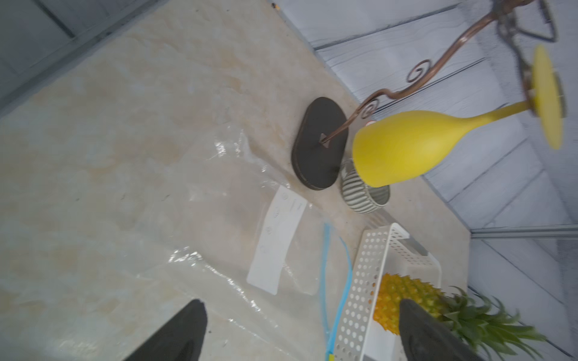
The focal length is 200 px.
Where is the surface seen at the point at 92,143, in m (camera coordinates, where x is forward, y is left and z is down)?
(0.259, 0.259, -0.055)

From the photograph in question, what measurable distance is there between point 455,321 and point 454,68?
47.2cm

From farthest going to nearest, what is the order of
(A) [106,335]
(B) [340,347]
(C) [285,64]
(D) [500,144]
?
(D) [500,144], (C) [285,64], (B) [340,347], (A) [106,335]

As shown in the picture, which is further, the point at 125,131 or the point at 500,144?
the point at 500,144

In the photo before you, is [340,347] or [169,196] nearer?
[169,196]

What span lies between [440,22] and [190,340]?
57.5 cm

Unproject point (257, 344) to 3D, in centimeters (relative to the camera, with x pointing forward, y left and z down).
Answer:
(32.6, 6.0, 23.4)

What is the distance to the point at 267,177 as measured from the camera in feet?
1.260

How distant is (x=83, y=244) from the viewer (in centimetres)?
24.2

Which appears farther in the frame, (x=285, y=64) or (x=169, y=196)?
(x=285, y=64)

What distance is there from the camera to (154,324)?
26.5 cm

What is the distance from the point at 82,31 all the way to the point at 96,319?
1.150 feet

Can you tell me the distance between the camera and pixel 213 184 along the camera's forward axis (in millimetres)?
332

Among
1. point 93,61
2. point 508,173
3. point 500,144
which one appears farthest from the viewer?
point 508,173

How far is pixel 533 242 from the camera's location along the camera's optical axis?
66.6 cm

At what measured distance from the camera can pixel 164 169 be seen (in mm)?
298

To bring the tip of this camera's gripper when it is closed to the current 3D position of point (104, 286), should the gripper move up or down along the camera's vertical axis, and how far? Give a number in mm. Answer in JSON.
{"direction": "down", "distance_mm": 60}

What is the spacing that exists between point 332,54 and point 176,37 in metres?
0.332

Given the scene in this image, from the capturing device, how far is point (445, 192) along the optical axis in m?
0.719

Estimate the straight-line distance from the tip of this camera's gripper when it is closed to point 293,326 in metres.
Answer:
0.320

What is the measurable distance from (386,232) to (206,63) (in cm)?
45.9

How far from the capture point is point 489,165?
59.5 cm

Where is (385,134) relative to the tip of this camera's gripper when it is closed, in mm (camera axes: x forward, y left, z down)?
(125, -99, -106)

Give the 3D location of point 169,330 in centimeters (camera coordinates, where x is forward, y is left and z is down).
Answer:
(7.2, 4.5, 4.7)

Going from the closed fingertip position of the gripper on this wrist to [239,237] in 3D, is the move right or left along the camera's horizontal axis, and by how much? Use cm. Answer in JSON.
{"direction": "left", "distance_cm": 9.2}

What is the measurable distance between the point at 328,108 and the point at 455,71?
28.5 cm

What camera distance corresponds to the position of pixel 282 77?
1.445 ft
